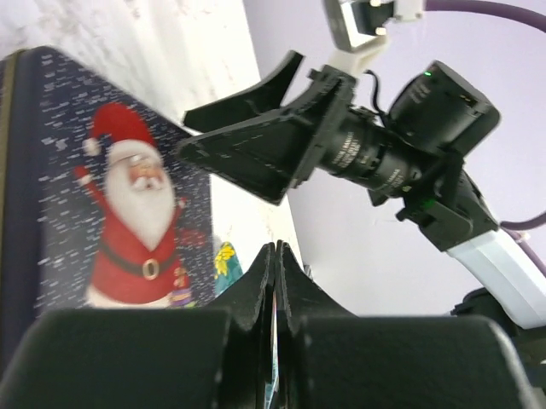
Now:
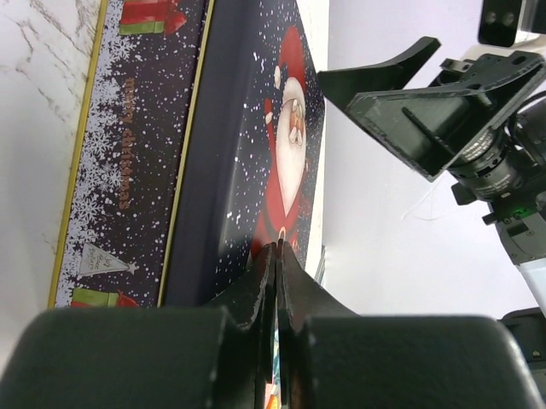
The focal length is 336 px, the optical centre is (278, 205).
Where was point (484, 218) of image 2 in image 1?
[397, 215]
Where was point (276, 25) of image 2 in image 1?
[76, 111]
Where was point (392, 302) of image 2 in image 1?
[386, 307]
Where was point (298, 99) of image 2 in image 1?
[141, 154]
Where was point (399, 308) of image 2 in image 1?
[395, 312]
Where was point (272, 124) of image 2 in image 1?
[93, 183]
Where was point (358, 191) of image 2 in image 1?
[325, 205]
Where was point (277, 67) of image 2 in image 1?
[88, 140]
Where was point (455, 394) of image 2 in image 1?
on the gripper
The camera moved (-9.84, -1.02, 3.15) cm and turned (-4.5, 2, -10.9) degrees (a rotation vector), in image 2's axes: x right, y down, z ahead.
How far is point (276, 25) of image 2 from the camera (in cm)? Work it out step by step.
In image 1: (76, 111)
Lens distortion: small
Corrected for the turn = (76, 111) rotated by (4.5, -2, 10.9) degrees = (79, 40)
Shift in x = 79 − 276 = -197 px
Pixels from centre = 79 − 278 = -199 px
Depth = (focal length × move right − pixels from centre × move ahead) ÷ shift = (336 × (-9.84) − (-199) × 3.15) ÷ (-197) = (-3306.24 − (-626.85)) ÷ (-197) = -2679.39 ÷ (-197) = 13.6 cm
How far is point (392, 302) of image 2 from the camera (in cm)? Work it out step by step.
In image 1: (386, 307)
Lens distortion: small
Corrected for the turn = (386, 307) rotated by (4.5, -2, 10.9) degrees = (353, 295)
Shift in x = 353 − 392 = -39 px
Pixels from centre = 353 − 278 = 75 px
Depth = (focal length × move right − pixels from centre × move ahead) ÷ shift = (336 × (-9.84) − 75 × 3.15) ÷ (-39) = (-3306.24 − 236.25) ÷ (-39) = -3542.49 ÷ (-39) = 90.8 cm
